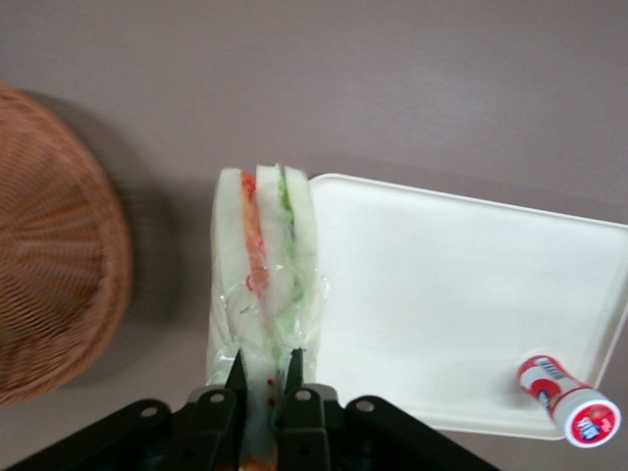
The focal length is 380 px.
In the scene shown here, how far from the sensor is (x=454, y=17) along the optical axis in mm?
345

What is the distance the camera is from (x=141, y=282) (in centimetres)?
38.4

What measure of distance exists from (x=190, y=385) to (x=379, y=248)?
253mm

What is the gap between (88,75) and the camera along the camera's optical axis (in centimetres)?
33.6

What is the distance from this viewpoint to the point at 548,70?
0.361 metres

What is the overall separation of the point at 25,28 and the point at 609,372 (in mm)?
691

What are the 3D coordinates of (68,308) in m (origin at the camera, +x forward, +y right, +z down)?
(0.369, -0.242, 0.066)

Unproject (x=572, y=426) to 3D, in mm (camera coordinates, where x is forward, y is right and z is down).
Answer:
(356, 241, 175)

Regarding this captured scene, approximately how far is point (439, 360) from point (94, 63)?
1.484 feet

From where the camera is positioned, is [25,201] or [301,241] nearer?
[301,241]

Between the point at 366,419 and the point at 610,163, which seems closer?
the point at 366,419

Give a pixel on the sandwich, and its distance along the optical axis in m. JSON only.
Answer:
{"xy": [260, 265], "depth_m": 0.155}

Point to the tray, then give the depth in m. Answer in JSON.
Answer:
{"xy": [442, 294], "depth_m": 0.407}

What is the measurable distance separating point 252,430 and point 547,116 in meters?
0.394

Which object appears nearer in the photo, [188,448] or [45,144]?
[188,448]

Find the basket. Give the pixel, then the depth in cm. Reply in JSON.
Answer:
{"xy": [54, 275], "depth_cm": 36.2}

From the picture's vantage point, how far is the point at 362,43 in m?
0.346

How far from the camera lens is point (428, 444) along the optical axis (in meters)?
0.094

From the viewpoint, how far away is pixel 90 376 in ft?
1.327

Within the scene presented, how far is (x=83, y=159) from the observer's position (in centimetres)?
30.6
